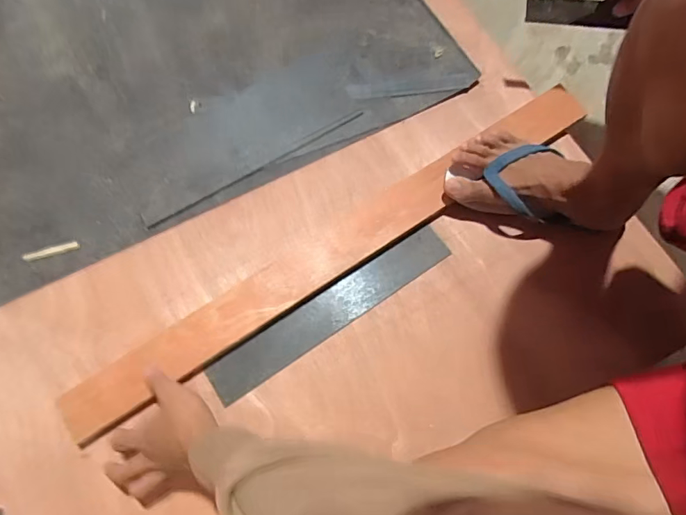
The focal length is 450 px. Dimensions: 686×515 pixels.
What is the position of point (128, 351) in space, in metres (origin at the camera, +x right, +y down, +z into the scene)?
(-0.265, 0.115, 0.549)

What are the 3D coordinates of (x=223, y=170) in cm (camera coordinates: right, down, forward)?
(-17.5, -12.6, 65.4)

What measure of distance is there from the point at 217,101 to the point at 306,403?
1.525 ft

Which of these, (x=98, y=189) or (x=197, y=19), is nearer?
(x=98, y=189)

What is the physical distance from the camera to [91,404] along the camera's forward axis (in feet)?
1.733

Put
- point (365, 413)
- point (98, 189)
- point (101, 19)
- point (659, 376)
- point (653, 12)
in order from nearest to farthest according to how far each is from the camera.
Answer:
point (653, 12), point (659, 376), point (365, 413), point (98, 189), point (101, 19)

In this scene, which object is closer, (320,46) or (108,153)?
(108,153)

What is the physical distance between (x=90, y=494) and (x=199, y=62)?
23.89 inches

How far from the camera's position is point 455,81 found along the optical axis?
717 mm

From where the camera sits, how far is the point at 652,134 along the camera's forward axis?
350 mm

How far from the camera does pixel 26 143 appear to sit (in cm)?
66.3

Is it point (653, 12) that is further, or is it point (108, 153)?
point (108, 153)

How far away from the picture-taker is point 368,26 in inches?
29.41

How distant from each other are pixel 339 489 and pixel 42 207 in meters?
0.581

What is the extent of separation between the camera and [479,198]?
61.7cm

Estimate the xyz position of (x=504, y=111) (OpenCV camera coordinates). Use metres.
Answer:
(0.252, -0.229, 0.720)

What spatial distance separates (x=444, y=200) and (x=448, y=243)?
0.194 feet

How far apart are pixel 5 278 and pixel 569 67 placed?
3.294ft

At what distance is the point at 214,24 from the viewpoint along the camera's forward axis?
2.354 feet

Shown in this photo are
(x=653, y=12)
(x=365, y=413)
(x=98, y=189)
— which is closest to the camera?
(x=653, y=12)

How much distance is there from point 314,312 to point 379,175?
0.736 feet

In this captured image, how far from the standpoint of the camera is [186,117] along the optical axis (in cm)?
69.0

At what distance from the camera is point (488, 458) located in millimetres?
371
